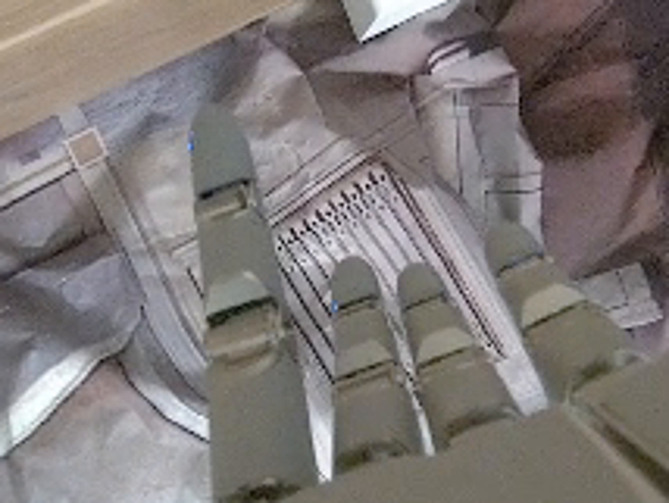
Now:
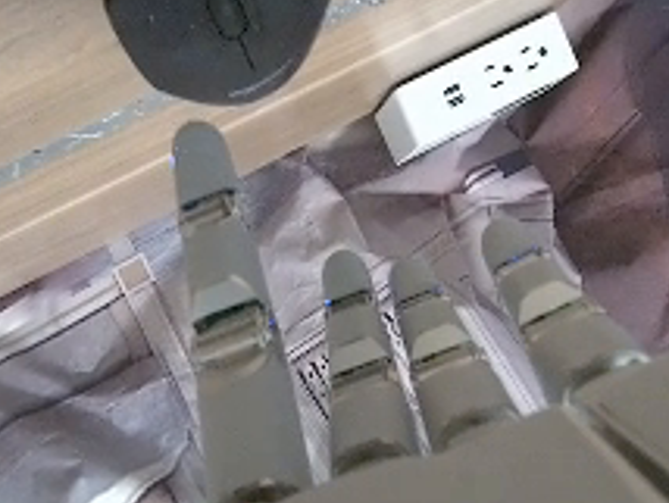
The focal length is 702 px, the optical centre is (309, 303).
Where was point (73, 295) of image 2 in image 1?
[22, 165]
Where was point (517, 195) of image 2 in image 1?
[482, 79]
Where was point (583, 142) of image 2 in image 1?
[552, 29]
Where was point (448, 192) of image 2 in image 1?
[412, 73]
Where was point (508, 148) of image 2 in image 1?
[475, 28]
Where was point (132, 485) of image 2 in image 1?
[84, 359]
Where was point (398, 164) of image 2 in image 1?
[361, 39]
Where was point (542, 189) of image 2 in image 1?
[508, 73]
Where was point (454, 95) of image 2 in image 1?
out of view
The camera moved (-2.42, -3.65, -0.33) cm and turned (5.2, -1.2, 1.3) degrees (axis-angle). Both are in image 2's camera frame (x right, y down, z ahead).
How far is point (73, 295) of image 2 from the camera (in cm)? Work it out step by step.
Same point in image 1: (22, 165)
Lens distortion: small, but non-square pixels can throw off triangulation
Depth: about 56.1 cm
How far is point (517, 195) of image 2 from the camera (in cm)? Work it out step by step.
Same point in image 1: (482, 79)
Lens distortion: small, but non-square pixels can throw off triangulation
Depth: about 58.6 cm
